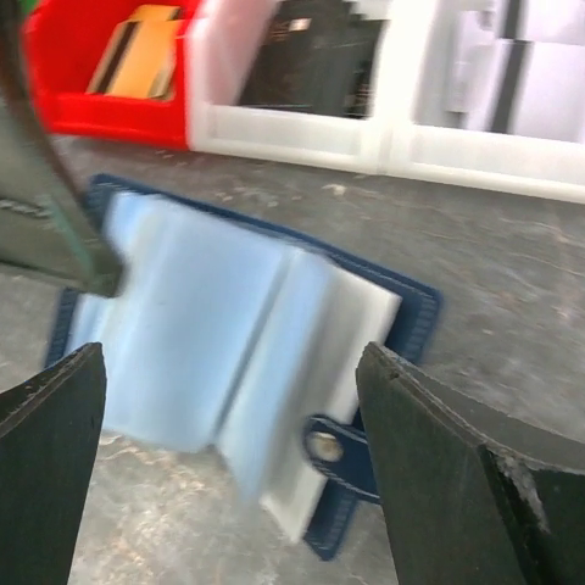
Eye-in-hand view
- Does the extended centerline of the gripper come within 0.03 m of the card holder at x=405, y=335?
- No.
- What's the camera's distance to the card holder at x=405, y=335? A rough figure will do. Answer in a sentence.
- The card holder at x=405, y=335 sits about 0.17 m away.
